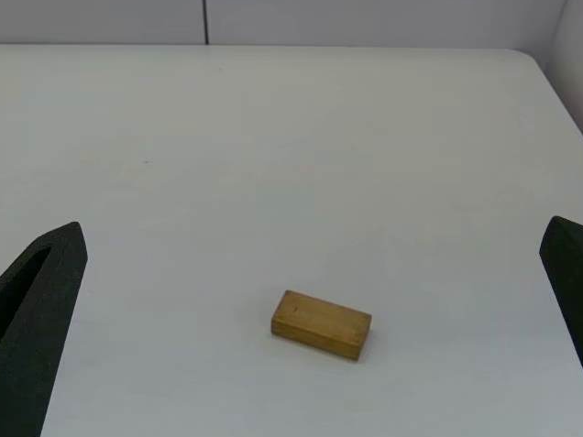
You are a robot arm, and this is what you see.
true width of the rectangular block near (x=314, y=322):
29mm
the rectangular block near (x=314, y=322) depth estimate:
356mm
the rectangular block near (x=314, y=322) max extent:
56mm
